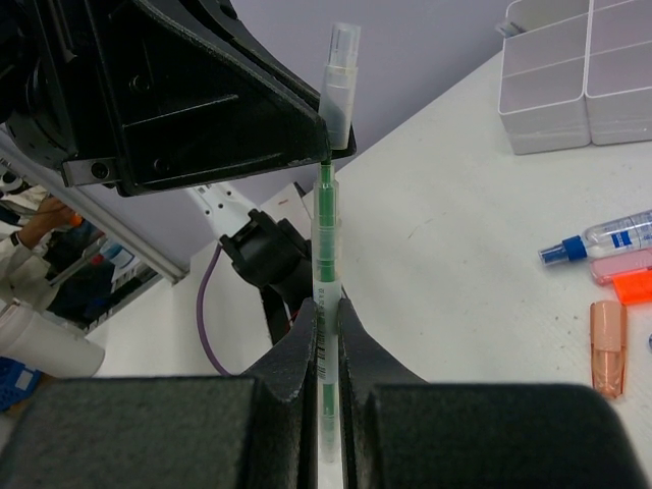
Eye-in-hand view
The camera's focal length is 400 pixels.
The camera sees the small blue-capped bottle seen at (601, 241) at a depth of 15 inches.
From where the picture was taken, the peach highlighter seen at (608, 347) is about 13 inches away.
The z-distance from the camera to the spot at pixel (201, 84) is 5 inches.
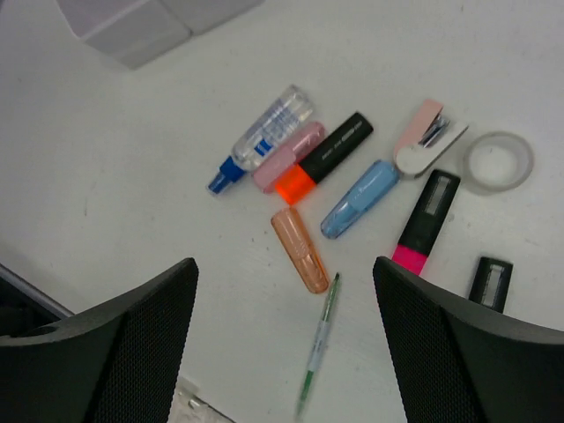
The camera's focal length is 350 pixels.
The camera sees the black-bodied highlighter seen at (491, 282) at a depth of 11 inches.
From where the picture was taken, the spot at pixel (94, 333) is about 3 inches away.
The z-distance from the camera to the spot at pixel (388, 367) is 12 inches.
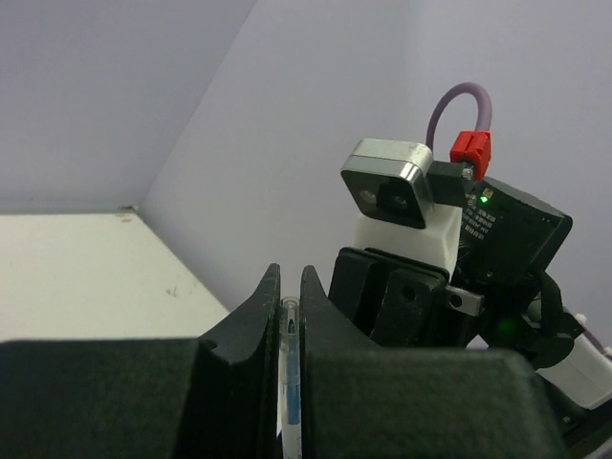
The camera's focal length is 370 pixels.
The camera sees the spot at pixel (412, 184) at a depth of 7 inches.
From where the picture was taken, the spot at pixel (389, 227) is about 8 inches away.
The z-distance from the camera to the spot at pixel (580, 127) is 24 inches.
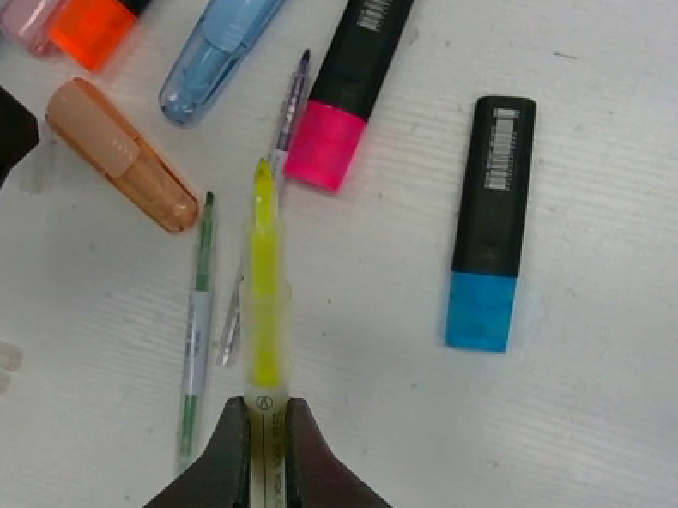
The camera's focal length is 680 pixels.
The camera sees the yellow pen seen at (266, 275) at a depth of 5 inches.
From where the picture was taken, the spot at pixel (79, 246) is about 12 inches away.
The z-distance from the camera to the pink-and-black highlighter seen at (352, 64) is 11 inches.
